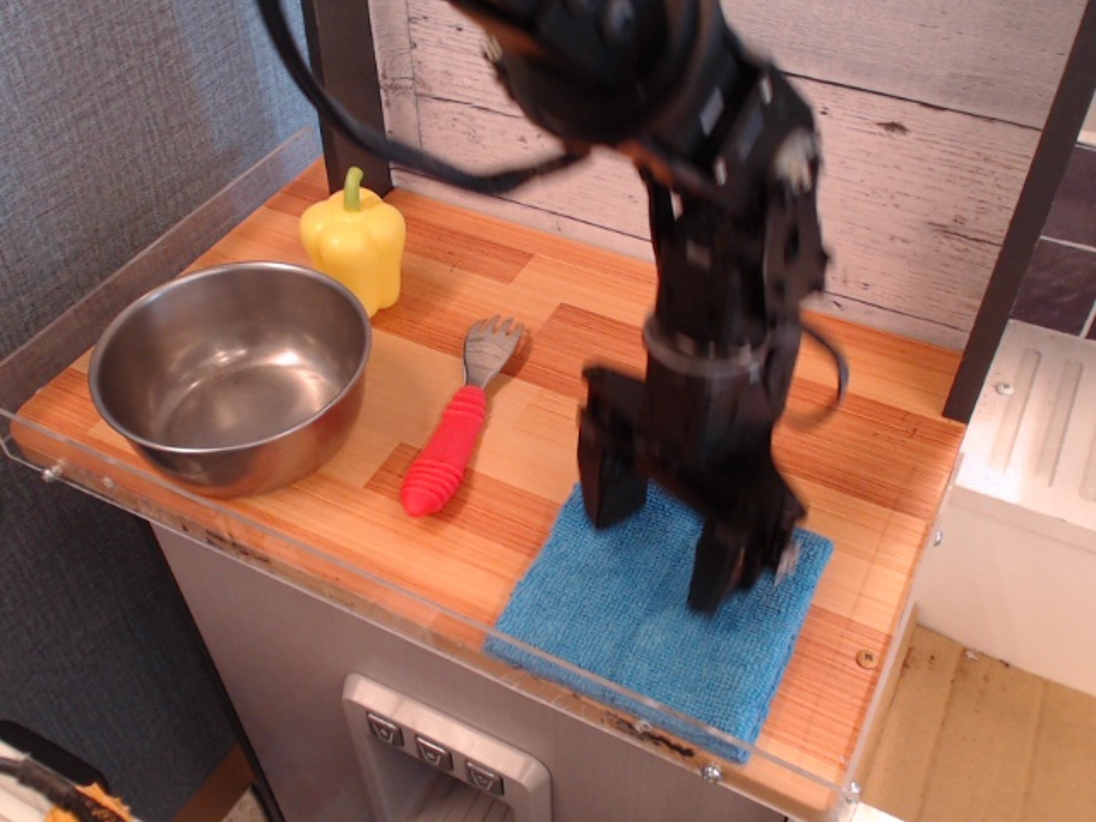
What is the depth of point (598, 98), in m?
0.216
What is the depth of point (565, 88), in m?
0.220
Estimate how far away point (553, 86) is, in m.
0.222
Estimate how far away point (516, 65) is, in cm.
22.8
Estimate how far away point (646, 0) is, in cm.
21.0
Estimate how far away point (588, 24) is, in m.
0.200
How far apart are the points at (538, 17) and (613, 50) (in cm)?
2.5
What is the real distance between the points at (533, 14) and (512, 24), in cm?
0.5
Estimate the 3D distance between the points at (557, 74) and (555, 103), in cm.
0.6
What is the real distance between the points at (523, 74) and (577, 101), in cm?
1.6
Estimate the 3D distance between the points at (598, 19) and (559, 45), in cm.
1.1
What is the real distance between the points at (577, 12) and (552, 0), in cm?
0.8
